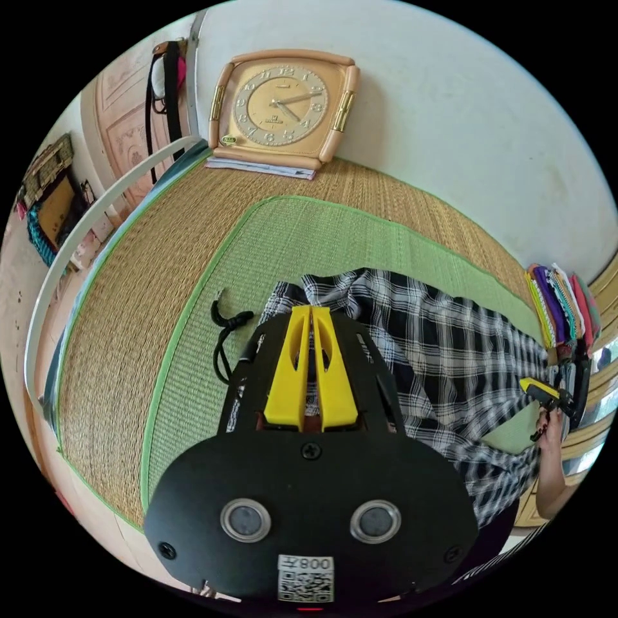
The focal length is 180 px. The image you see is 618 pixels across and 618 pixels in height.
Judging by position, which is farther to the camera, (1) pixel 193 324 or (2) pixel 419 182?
(2) pixel 419 182

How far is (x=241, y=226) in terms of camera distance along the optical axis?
0.847 ft

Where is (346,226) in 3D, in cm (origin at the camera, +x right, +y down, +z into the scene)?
(6.0, -15.7, 29.4)

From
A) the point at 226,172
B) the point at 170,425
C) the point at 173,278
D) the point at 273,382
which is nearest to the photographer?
the point at 273,382

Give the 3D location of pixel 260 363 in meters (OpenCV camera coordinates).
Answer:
(-0.024, 0.022, 0.081)

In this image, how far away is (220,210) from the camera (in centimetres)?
26.8

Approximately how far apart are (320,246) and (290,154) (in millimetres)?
285

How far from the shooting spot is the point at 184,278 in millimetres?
211

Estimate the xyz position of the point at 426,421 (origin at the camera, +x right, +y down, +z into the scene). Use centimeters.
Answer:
(14.6, 13.5, 18.0)

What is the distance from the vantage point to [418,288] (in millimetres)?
258

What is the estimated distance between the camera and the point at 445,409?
194 mm

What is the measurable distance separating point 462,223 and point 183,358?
75.6 cm

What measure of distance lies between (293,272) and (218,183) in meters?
0.297

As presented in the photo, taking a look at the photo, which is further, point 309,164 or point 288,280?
point 309,164

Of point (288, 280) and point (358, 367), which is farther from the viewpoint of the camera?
point (288, 280)

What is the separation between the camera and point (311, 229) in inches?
10.95

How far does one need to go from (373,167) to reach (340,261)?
16.37 inches

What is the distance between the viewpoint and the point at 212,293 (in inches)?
8.26

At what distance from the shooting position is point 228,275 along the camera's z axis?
0.223 m

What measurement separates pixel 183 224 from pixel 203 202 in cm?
6.7

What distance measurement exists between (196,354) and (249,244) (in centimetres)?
16.9

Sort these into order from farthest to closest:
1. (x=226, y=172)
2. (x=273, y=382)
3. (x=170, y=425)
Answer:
(x=226, y=172) > (x=170, y=425) > (x=273, y=382)

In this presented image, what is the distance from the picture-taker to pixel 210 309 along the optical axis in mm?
201
